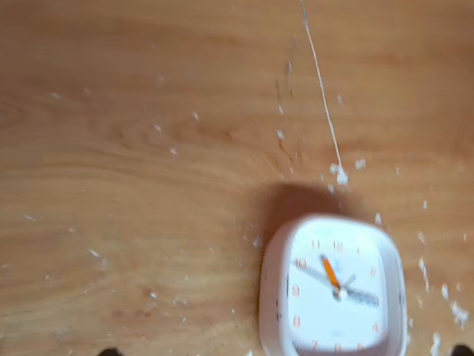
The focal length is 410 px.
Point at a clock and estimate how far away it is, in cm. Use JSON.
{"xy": [333, 320], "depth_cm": 25.4}
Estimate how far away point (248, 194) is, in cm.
28.4
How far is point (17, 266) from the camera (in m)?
0.224
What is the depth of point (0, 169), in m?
0.232
